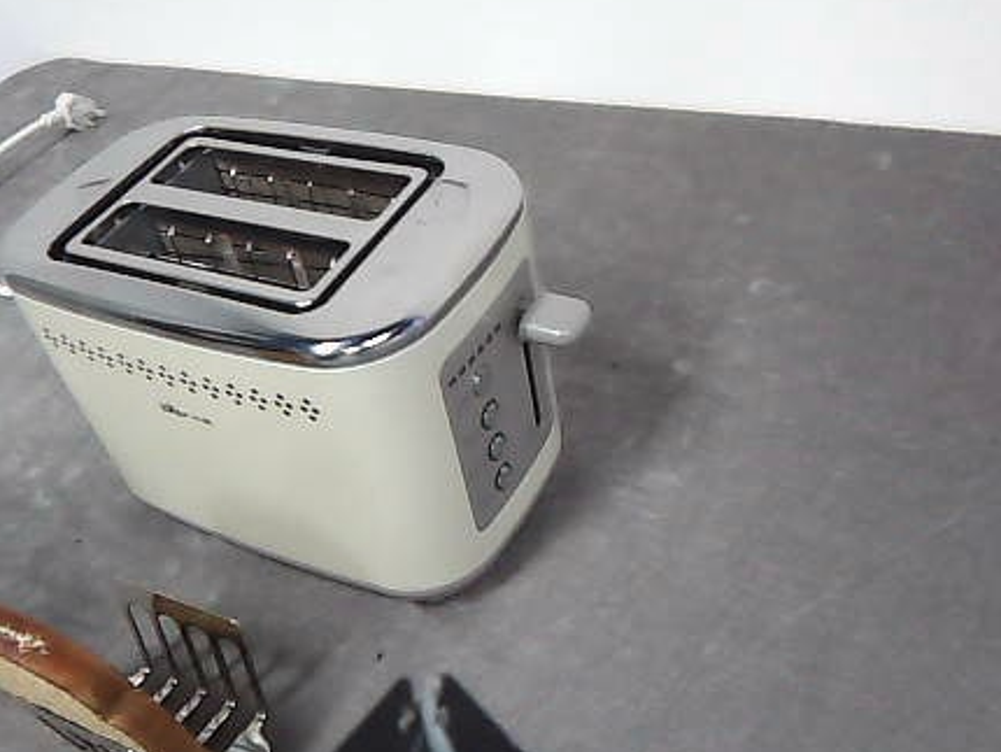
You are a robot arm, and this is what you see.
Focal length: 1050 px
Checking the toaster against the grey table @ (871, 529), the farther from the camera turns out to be the grey table.
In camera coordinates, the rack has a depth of 52.6 centimetres.
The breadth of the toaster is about 27.4 centimetres.
